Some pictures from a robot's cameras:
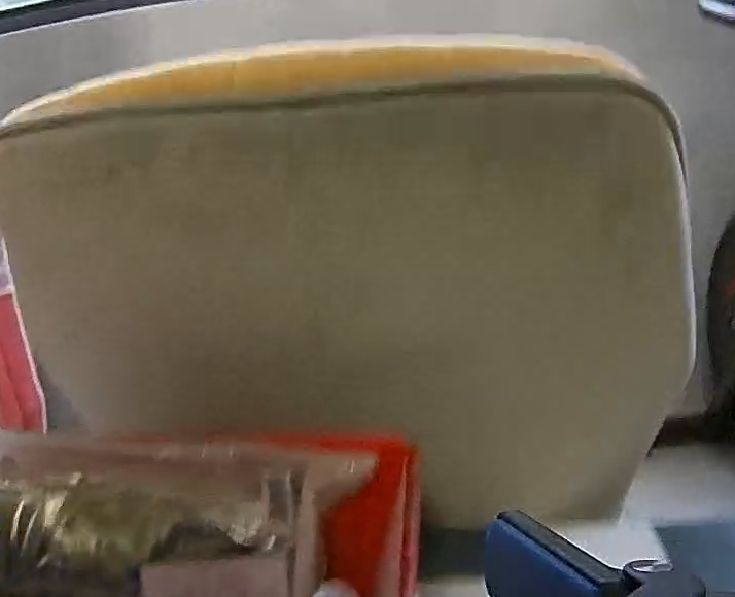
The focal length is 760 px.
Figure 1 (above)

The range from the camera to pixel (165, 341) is 45.7 cm.
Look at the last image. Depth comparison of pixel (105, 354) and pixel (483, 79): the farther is pixel (105, 354).
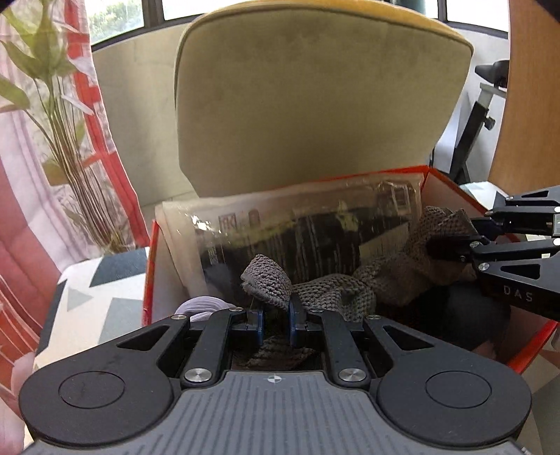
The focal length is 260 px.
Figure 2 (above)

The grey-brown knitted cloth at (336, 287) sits 18.7 cm from the camera.
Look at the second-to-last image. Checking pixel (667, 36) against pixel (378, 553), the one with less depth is pixel (378, 553).
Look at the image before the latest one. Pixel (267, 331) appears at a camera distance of 44.2 cm.
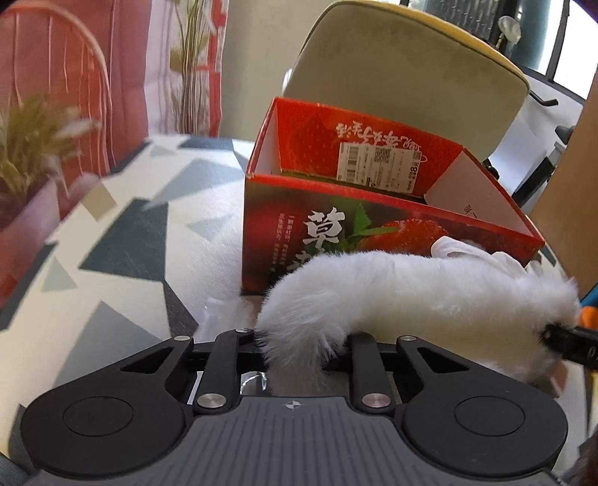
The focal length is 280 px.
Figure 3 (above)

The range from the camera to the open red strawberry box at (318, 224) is 20.9 cm.
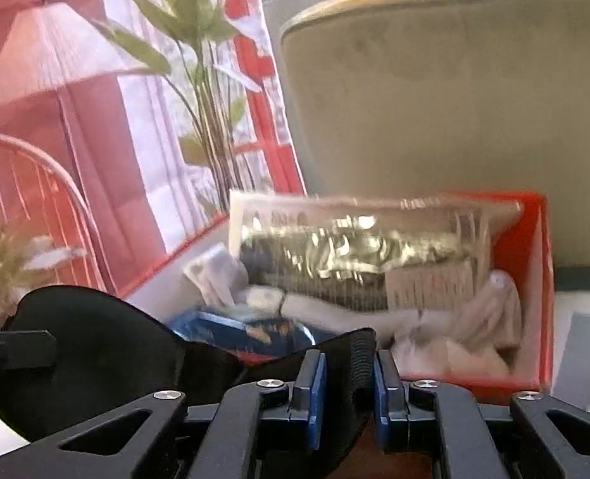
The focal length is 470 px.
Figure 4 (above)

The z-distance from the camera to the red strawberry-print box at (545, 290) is 23.7 cm.
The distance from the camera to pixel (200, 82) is 80.0 cm.
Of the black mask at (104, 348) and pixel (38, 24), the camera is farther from pixel (38, 24).
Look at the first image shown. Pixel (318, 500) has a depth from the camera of 36.0 cm.
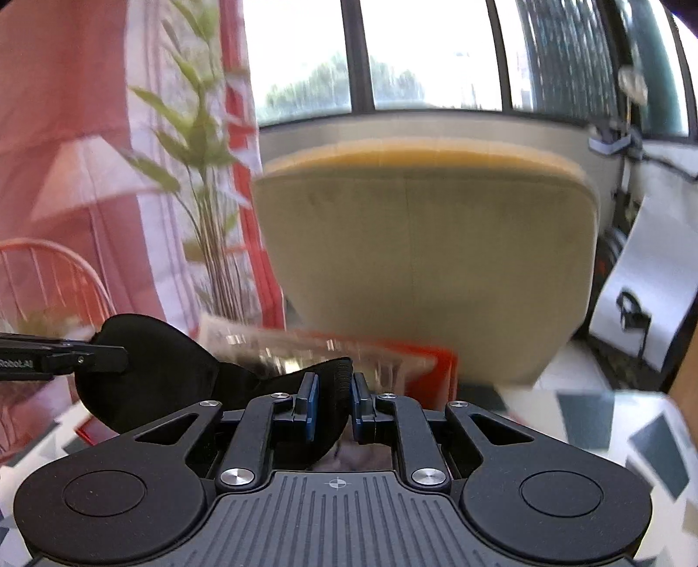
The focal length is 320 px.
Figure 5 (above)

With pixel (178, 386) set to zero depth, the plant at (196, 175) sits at 45.3 cm.
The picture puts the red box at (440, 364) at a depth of 30.0 cm.
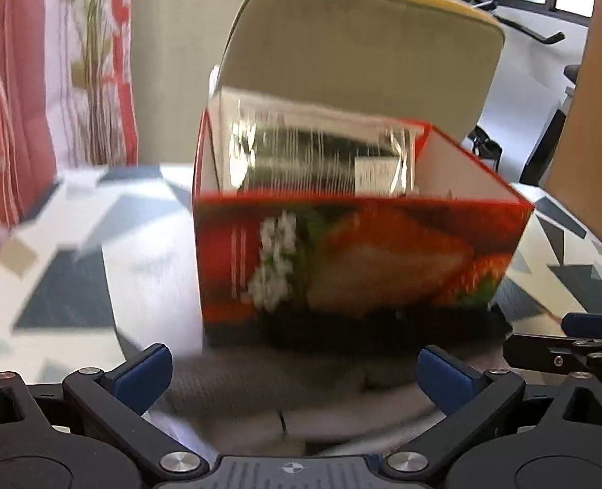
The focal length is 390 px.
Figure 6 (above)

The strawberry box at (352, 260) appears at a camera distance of 31.4 cm.
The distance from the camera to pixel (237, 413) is 23.6 cm.
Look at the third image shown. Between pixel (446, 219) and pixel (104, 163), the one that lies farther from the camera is pixel (104, 163).
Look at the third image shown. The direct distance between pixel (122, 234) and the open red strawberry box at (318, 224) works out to 24.2 cm.
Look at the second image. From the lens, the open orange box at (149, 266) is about 17.7 cm away.
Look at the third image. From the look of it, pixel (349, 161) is 39.9 cm from the camera.
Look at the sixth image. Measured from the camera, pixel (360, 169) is 45.7 cm away.
